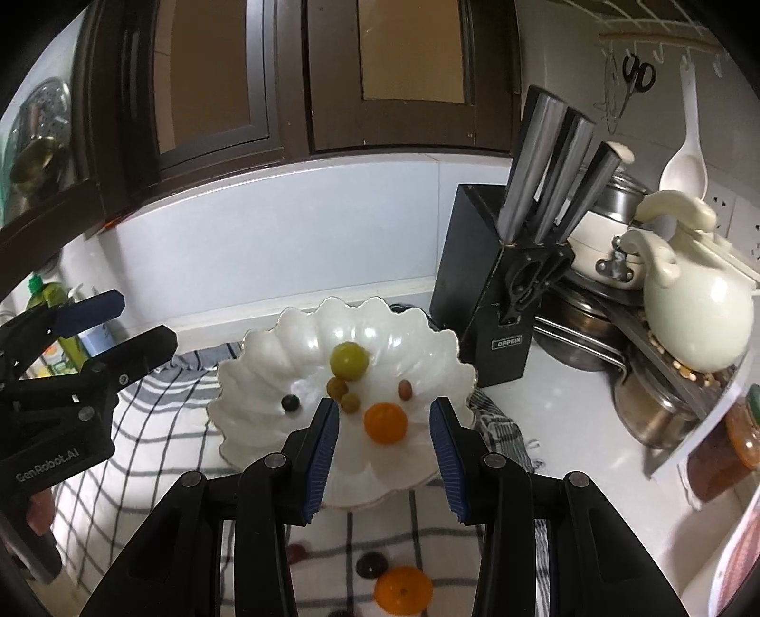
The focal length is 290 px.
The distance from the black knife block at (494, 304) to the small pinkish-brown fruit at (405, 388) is 13.9 centimeters.
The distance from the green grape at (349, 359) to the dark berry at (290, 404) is 8.9 centimeters.
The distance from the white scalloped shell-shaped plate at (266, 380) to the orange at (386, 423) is 16.6 centimeters.
